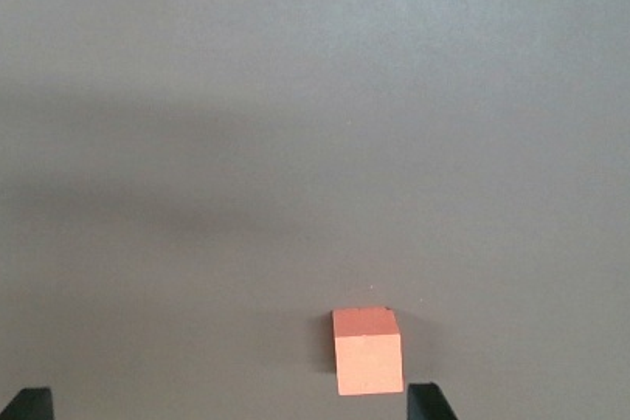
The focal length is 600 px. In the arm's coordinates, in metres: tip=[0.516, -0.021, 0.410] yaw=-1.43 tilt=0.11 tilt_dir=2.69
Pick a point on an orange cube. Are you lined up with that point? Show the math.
Orange cube: pixel (366, 333)
Where the gripper would land: (283, 146)
Offset right in the image ≈ 0.077 m
Offset up in the image ≈ -0.168 m
Image right, in the arm's axes = (cos(yaw), sin(yaw)) = (cos(-1.43), sin(-1.43)) = (0.140, -0.990)
Image up, in the arm's axes = (-sin(yaw), cos(yaw)) = (0.990, 0.140)
Move = offset right · image right + offset up · image up = 0.077 · (0.140, -0.990) + (-0.168) · (0.990, 0.140) = (-0.156, -0.100) m
Goal = tip + move = (0.516, -0.021) + (-0.156, -0.100) = (0.360, -0.121) m
Distance to move = √((-0.156)² + (-0.100)²) = 0.185 m
Lined up (within 0.02 m)? 0.185 ≥ 0.02, so no
